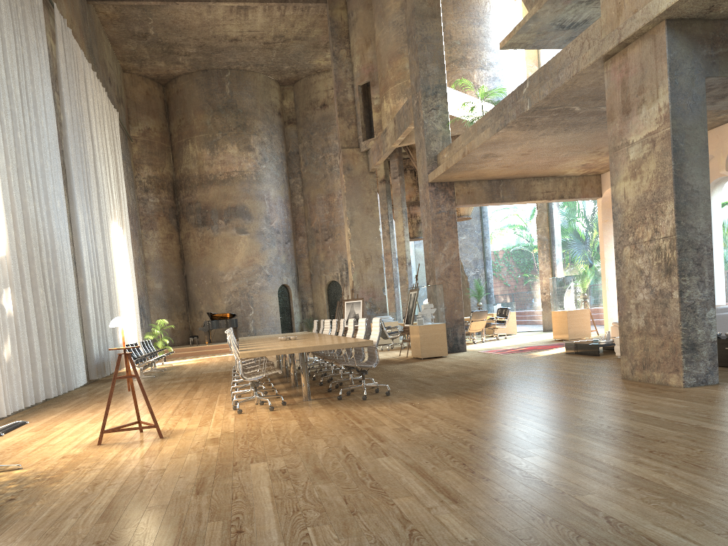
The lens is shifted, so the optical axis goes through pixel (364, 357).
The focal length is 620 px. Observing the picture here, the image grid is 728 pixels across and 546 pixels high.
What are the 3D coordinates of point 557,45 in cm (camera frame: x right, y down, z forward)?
(392, -635, 1270)

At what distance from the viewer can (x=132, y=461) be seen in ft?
17.8

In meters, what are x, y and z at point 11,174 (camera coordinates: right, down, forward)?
(-5.66, -2.93, 10.01)

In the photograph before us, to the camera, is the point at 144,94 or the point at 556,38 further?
the point at 144,94

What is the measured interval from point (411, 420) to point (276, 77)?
2496cm

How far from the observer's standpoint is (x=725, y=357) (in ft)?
26.2

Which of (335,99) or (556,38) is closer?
(556,38)

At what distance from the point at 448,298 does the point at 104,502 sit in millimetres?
10911

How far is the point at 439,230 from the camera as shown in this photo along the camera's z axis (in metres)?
14.1

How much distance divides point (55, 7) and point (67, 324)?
749cm

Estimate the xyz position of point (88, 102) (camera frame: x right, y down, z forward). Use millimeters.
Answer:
(-7369, -6833, 16711)

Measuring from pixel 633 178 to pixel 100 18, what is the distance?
796 inches

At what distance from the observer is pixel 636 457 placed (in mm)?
4137

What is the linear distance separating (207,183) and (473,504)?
987 inches

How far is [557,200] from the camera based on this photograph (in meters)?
14.6

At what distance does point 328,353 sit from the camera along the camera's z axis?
10.8m

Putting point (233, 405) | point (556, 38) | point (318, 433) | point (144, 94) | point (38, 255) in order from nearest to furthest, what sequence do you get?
point (318, 433) < point (233, 405) < point (38, 255) < point (556, 38) < point (144, 94)

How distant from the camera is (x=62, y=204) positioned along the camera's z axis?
13.1 metres

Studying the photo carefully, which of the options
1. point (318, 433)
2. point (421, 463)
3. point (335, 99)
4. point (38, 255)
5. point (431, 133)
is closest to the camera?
point (421, 463)

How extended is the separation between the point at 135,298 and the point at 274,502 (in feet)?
62.5

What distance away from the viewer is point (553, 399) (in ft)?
22.0

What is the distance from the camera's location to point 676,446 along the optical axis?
14.2ft
